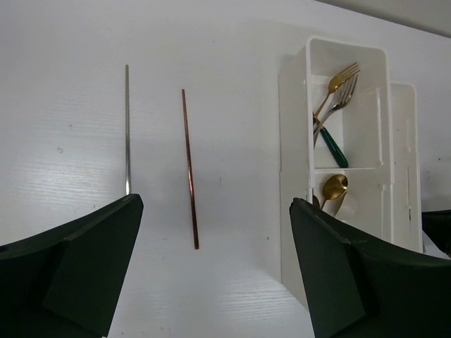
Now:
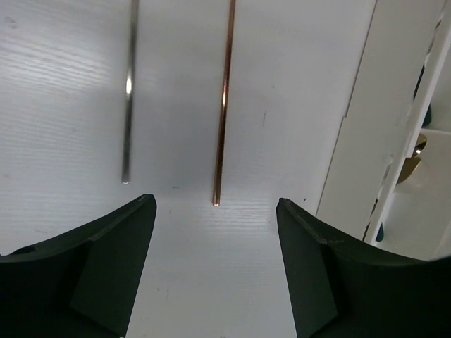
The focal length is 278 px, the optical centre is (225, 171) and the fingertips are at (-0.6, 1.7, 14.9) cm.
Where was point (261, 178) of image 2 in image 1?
[227, 226]
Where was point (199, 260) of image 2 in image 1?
[192, 298]
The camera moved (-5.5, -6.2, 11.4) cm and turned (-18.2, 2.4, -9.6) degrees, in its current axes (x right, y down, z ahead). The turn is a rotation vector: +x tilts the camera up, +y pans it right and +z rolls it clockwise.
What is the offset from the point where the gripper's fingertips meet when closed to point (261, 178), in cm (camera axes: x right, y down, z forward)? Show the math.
Same point in image 1: (227, 226)
Lens distortion: small
Without the rotation = (227, 226) rotated by (18.2, -2.4, 9.6) degrees = (214, 136)
Parallax in x = 214 - 261 = -47 px
Pixels from centre = 214 - 225 = -11 px
Depth = (focal length · move right - pixels from centre · move ahead) / parallax = (278 · (-5.5) - (-11) · 11.4) / (-47) = (-1529 - (-125.4)) / (-47) = -1403.6 / (-47) = 29.9 cm
Right of the camera = (x - centre x) · depth / focal length = (261 - 225) · 29.9 / 278 = 3.9 cm
Down from the camera = (y - centre y) · depth / focal length = (178 - 171) · 29.9 / 278 = 0.8 cm
Offset = (right, down, depth) - fingertips = (3.9, 0.8, 29.9) - (-0.6, 1.7, 14.9) = (4.5, -0.9, 15.0) cm
If I closed now, would that point be between the fingertips? no
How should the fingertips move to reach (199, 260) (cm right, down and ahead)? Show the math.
Same point in image 1: (192, 298)
Lens distortion: small
Without the rotation = (192, 298) rotated by (18.2, -2.4, 9.6) degrees = (171, 195)
Parallax in y = 195 - 260 = -65 px
Pixels from centre = 195 - 171 = 24 px
Depth = (focal length · move down - pixels from centre · move ahead) / parallax = (278 · (-6.2) - 24 · 11.4) / (-65) = (-1723.6 - 273.6) / (-65) = -1997.2 / (-65) = 30.7 cm
Right of the camera = (x - centre x) · depth / focal length = (199 - 225) · 30.7 / 278 = -2.9 cm
Down from the camera = (y - centre y) · depth / focal length = (260 - 171) · 30.7 / 278 = 9.8 cm
Offset = (right, down, depth) - fingertips = (-2.9, 9.8, 30.7) - (-0.6, 1.7, 14.9) = (-2.3, 8.1, 15.8) cm
If I closed now, would that point be between the fingertips? no
